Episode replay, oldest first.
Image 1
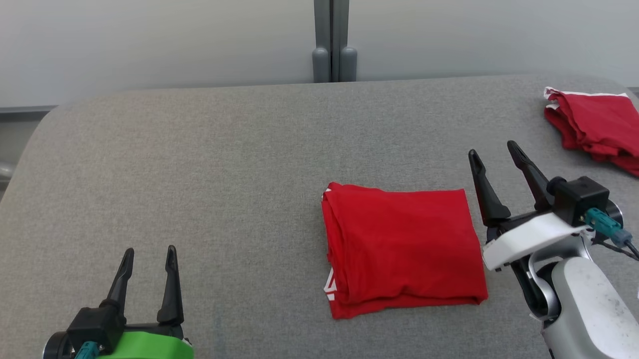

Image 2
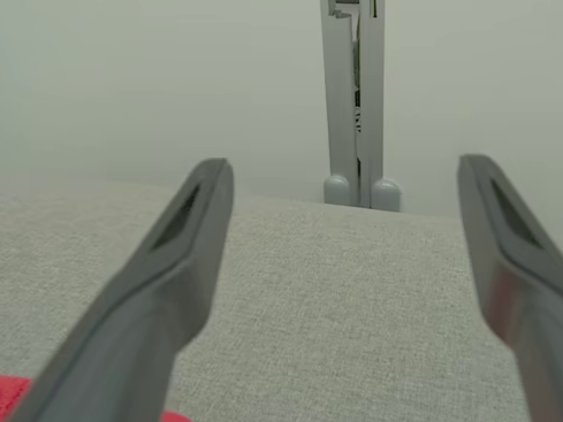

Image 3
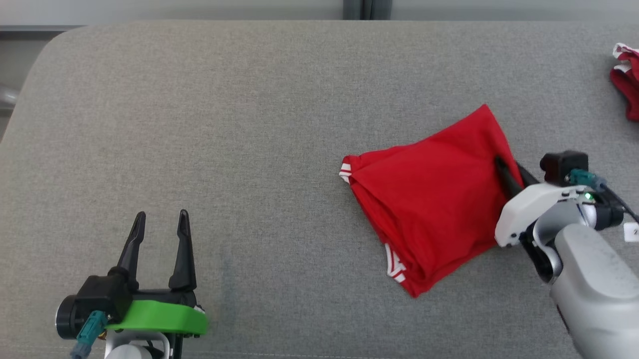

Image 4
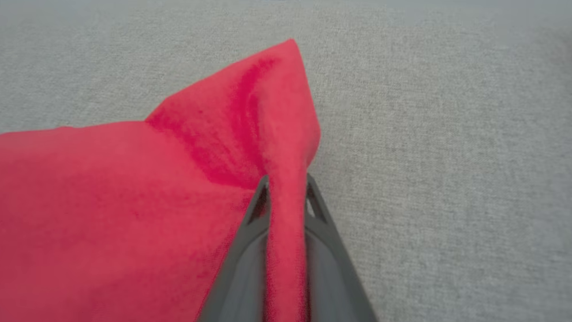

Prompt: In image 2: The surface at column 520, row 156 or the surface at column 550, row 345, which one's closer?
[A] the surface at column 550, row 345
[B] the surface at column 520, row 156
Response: A

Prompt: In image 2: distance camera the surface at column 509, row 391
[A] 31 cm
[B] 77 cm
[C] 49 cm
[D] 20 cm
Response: A

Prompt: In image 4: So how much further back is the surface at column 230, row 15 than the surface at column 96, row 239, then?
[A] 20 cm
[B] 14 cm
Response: B

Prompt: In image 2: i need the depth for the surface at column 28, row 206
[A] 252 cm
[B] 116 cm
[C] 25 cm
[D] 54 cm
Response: D

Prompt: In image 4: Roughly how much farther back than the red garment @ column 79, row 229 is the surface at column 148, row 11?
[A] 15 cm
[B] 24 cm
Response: A

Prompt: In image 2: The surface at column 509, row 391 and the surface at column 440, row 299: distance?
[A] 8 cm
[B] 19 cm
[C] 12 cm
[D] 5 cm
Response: A

